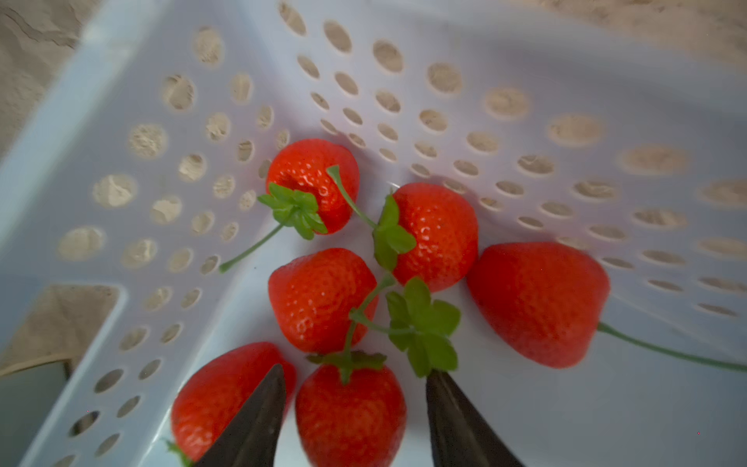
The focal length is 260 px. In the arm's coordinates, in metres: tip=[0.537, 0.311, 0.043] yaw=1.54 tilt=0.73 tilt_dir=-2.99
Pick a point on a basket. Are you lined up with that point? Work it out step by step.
Basket: pixel (121, 133)
Where the gripper would land if it went straight down: (360, 379)
Offset right in the picture ≈ -0.050 m
Offset up in the picture ≈ 0.061 m
Picture right, in the arm's axes = (cos(yaw), sin(yaw)) = (cos(1.54), sin(1.54)) = (0.031, 1.000)
Picture up, in the arm's axes = (-sin(yaw), cos(yaw)) = (-1.000, 0.031)
Move = offset right · picture right + offset up · picture up = -0.050 · (0.031, 1.000) + 0.061 · (-1.000, 0.031) = (-0.063, -0.048) m
New position = tip + move = (0.537, 0.311) + (-0.063, -0.048) = (0.474, 0.263) m
Length of the move = √((-0.063)² + (-0.048)²) = 0.079 m
Lined up (within 0.02 m)? 0.079 ≥ 0.02, so no
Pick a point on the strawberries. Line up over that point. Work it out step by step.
Strawberries: pixel (323, 299)
Where the gripper would land if it went straight down: (360, 379)
Offset right in the picture ≈ -0.010 m
Offset up in the picture ≈ 0.026 m
Picture right, in the arm's axes = (cos(yaw), sin(yaw)) = (cos(1.54), sin(1.54)) = (0.031, 1.000)
Picture up, in the arm's axes = (-sin(yaw), cos(yaw)) = (-1.000, 0.031)
Move = offset right · picture right + offset up · picture up = -0.010 · (0.031, 1.000) + 0.026 · (-1.000, 0.031) = (-0.026, -0.009) m
New position = tip + move = (0.537, 0.311) + (-0.026, -0.009) = (0.511, 0.302) m
Length of the move = √((-0.026)² + (-0.009)²) = 0.028 m
Lined up already (within 0.02 m)? 0.028 ≥ 0.02, so no
